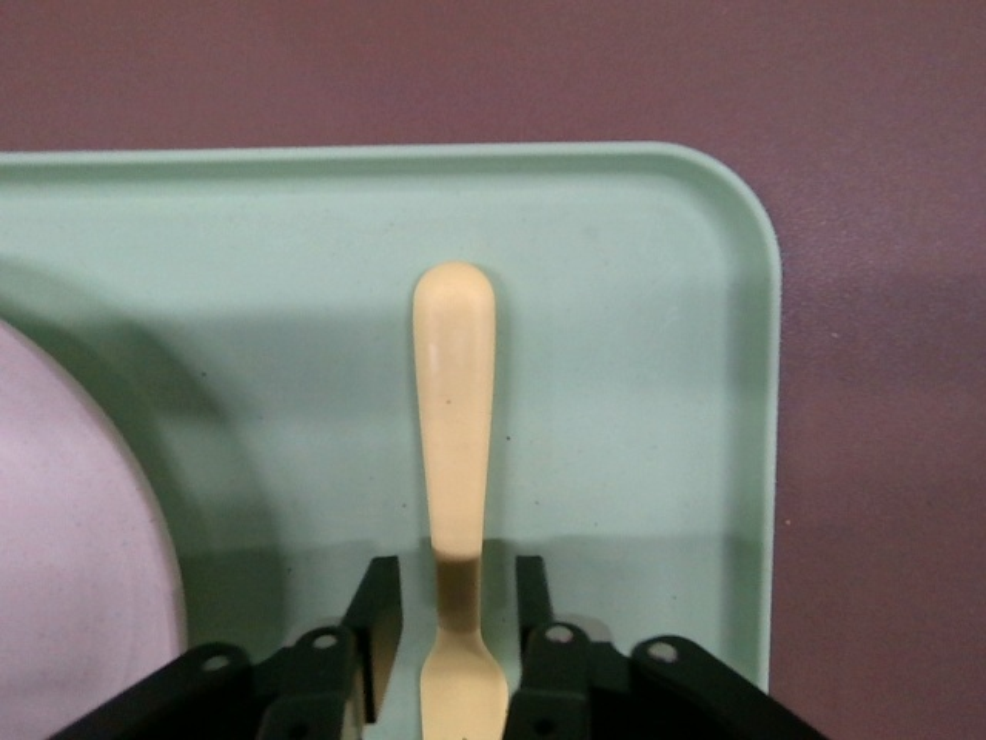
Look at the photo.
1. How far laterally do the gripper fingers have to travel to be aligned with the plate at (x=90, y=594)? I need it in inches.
left by 4.1 in
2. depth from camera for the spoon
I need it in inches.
6.3 in
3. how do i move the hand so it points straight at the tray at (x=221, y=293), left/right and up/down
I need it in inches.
left by 2.5 in, then up by 3.2 in
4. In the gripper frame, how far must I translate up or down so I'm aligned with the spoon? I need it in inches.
down by 0.9 in
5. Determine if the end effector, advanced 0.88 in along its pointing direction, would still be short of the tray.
no
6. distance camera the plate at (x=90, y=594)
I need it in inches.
6.6 in
